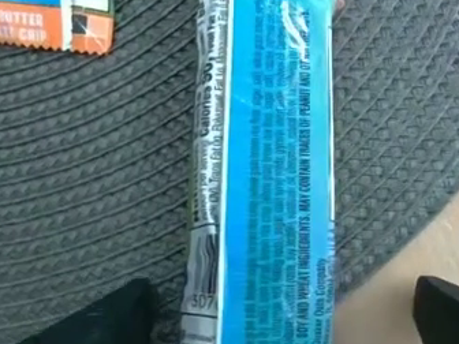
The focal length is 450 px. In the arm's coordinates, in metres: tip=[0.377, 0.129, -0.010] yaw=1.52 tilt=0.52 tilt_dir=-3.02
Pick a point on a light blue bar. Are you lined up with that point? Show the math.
Light blue bar: at (262, 216)
Going straight down, the gripper lands at: (298, 303)
Offset right in the image ≈ -0.007 m
Offset up in the image ≈ 0.018 m
Image right, in the arm's axes = (cos(yaw), sin(yaw)) = (cos(1.52), sin(1.52)) = (0.051, 0.999)
Image up, in the arm's axes = (-sin(yaw), cos(yaw)) = (-0.999, 0.051)
Move = offset right * image right + offset up * image up = -0.007 * (0.051, 0.999) + 0.018 * (-0.999, 0.051) = (-0.018, -0.006) m
Goal = tip + move = (0.377, 0.129) + (-0.018, -0.006) = (0.359, 0.123) m
Distance to move = sqrt((-0.018)^2 + (-0.006)^2) = 0.019 m
Lined up (within 0.02 m)? 0.019 < 0.02, so yes
